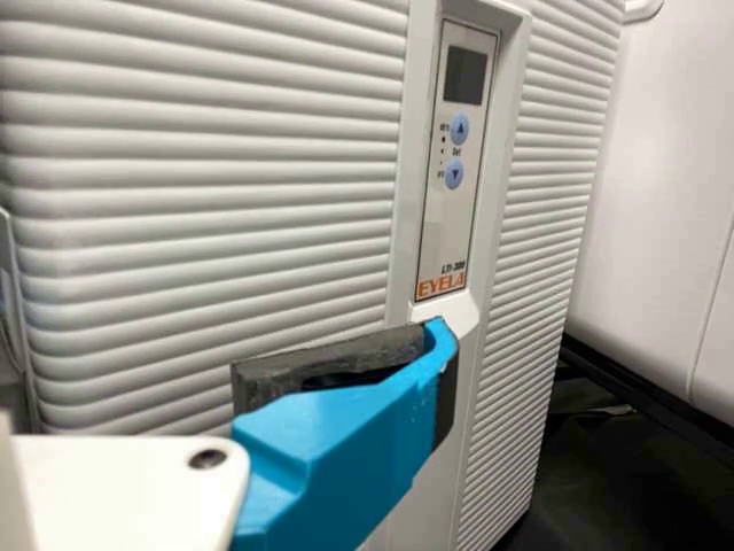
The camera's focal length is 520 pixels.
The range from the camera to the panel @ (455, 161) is 224 millimeters.
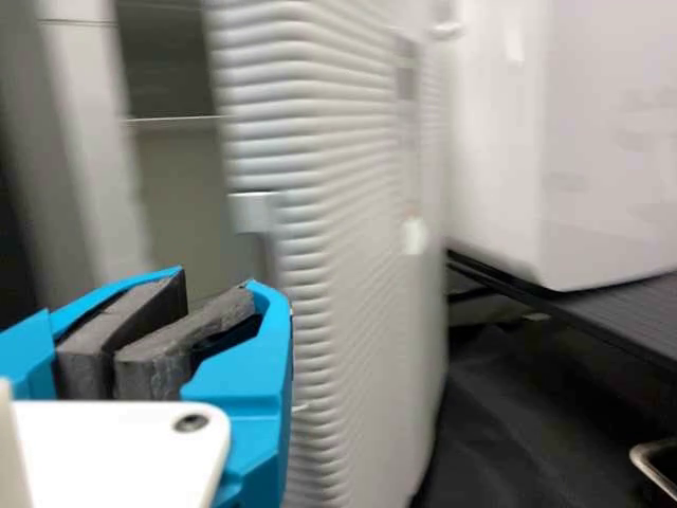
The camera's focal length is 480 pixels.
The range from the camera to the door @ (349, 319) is 235 millimeters.
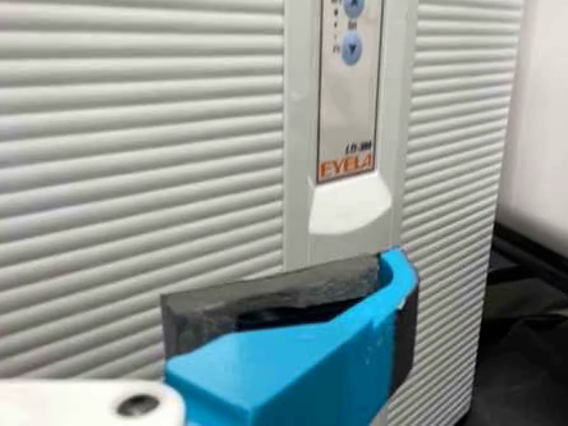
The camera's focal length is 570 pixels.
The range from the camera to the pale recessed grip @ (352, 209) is 264 millimeters.
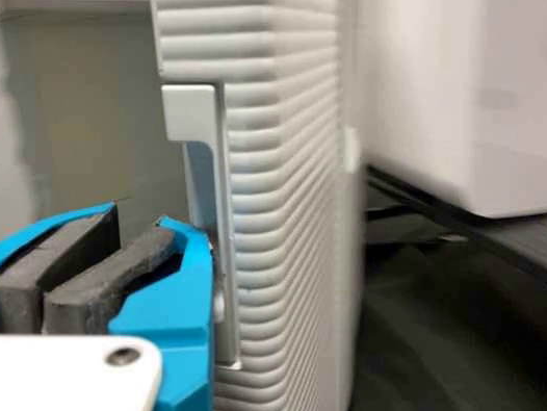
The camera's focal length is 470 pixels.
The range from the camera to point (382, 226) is 671 millimeters.
